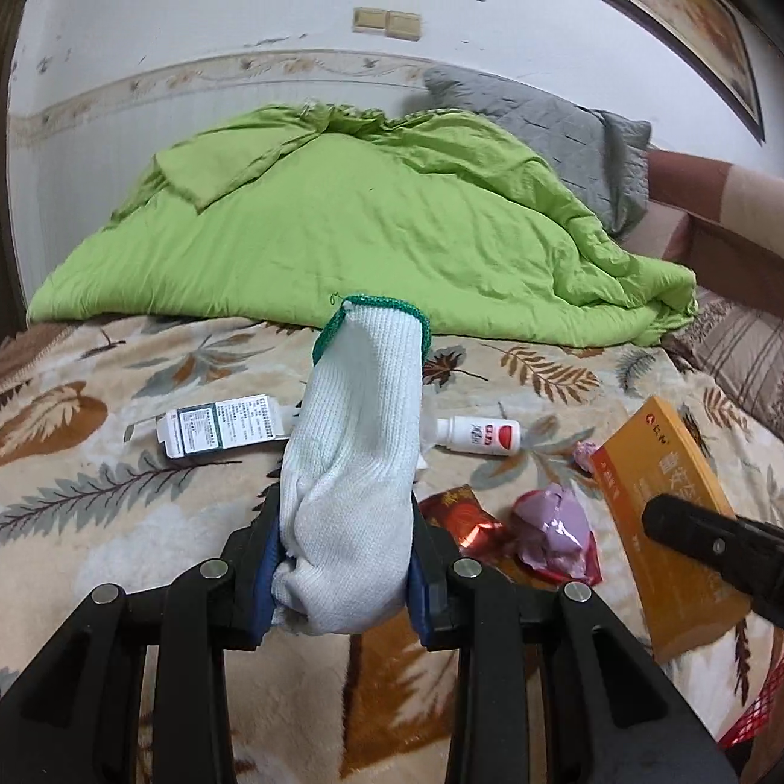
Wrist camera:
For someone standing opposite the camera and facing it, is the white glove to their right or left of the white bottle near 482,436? right
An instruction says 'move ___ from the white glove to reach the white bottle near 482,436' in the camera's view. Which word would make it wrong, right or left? left
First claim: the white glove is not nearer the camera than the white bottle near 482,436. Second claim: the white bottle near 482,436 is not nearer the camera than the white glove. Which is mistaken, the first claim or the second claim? the first claim
